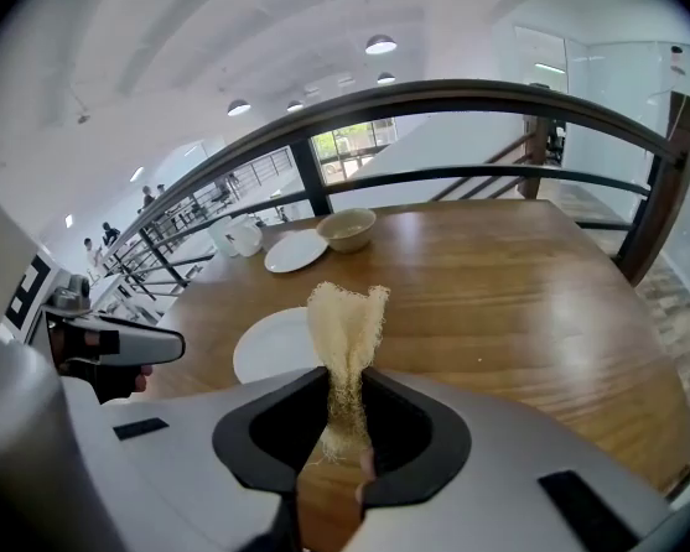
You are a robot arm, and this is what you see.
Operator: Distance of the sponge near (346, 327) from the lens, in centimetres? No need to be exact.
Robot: 11 centimetres, roughly.
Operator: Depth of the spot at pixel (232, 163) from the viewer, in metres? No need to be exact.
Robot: 0.52 metres from the camera.
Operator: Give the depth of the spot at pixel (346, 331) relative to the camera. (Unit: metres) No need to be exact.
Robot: The camera is 0.10 metres from the spot at pixel (346, 331).
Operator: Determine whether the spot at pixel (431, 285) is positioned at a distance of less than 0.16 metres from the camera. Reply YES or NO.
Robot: NO
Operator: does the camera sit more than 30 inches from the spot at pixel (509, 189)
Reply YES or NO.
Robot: YES
